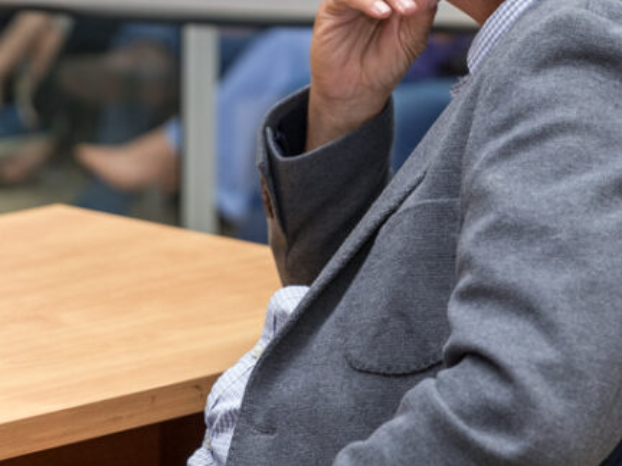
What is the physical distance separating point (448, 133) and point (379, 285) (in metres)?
0.13

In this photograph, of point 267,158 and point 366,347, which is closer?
point 366,347

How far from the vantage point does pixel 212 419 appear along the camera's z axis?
5.52 ft

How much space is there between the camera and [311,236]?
5.96 ft

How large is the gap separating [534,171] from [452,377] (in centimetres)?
15

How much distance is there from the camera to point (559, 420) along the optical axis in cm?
125

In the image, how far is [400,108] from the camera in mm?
2816

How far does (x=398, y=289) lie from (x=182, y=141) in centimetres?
161

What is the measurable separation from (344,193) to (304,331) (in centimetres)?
30

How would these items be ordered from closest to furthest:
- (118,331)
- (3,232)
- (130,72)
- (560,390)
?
(560,390) < (118,331) < (3,232) < (130,72)

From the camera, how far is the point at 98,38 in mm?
2955

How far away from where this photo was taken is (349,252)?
59.8 inches

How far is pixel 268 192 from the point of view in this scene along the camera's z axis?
185 centimetres

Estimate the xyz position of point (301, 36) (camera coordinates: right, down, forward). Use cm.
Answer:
(-1, -29, 281)

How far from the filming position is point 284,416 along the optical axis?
1.52 m

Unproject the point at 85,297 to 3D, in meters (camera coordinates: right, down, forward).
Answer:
(-0.22, 0.06, 1.92)

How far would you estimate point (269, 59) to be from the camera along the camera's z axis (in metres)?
2.90

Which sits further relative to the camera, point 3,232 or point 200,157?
point 200,157

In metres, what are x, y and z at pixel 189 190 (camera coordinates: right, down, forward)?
(-0.19, -0.07, 3.07)

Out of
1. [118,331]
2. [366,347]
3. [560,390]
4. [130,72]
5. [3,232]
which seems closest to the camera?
[560,390]

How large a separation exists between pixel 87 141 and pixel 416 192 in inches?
68.0

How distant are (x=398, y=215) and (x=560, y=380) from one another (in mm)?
282

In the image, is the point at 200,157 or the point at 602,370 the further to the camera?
the point at 200,157
